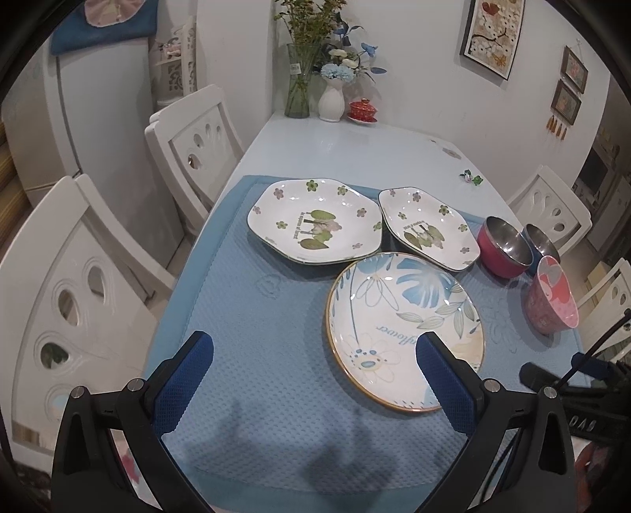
How far does the surface at (376,270) lie from the point of view of this shot?
A: 12.8cm B: 29.8cm C: 19.5cm D: 8.4cm
Answer: B
At what distance from the camera does the surface at (351,357) appear?
A: 12.1cm B: 77.9cm C: 41.9cm D: 22.5cm
Answer: D
How far into the scene is the surface at (376,72), counting from the camera?
A: 12.9cm B: 37.8cm C: 22.1cm D: 64.6cm
Answer: D
Tell me how far it is between the surface at (223,177) and the surface at (351,357).
A: 27.9cm B: 99.6cm C: 52.7cm D: 188.2cm
Answer: C
Does the gap between the lens and the surface at (357,180) exceed 30cm?
A: No B: Yes
Answer: B
What's the range from the camera to the surface at (369,81)?
A: 127.5cm B: 21.7cm C: 70.7cm D: 39.2cm
Answer: C
which of the surface at (430,272) and the surface at (223,177) does the camera see from farther away
A: the surface at (430,272) B: the surface at (223,177)
Answer: B
